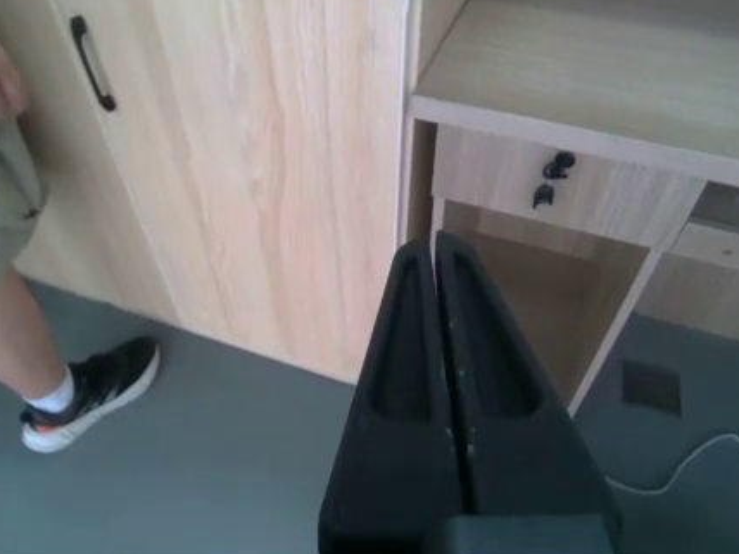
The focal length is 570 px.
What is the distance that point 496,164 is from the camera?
0.581 metres

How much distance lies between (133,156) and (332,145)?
11.63 inches

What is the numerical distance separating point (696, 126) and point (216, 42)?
1.562ft

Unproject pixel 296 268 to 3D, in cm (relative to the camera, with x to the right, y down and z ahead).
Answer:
(-10.4, -1.2, 79.9)

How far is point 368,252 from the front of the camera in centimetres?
72.4

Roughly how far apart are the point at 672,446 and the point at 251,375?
0.780 meters

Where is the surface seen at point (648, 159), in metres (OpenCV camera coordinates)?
(0.258, -0.108, 0.512)

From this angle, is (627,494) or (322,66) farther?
(627,494)

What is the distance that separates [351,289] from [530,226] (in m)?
0.445

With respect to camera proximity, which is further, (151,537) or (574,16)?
(151,537)

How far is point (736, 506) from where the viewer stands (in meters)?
0.930

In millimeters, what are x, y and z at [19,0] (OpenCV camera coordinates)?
(-386, -305, 616)

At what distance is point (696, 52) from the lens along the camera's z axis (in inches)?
24.05

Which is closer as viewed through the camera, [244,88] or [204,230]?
[244,88]

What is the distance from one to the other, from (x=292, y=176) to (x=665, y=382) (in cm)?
83.3

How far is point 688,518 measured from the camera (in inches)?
36.20

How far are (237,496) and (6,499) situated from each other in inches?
15.37

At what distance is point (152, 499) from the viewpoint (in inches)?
36.64

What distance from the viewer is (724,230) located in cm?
55.8

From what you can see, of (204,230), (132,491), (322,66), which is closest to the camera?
(322,66)

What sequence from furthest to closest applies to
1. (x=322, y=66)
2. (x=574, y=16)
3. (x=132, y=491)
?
(x=132, y=491) → (x=574, y=16) → (x=322, y=66)

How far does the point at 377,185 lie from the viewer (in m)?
0.636

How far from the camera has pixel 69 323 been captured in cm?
116.4
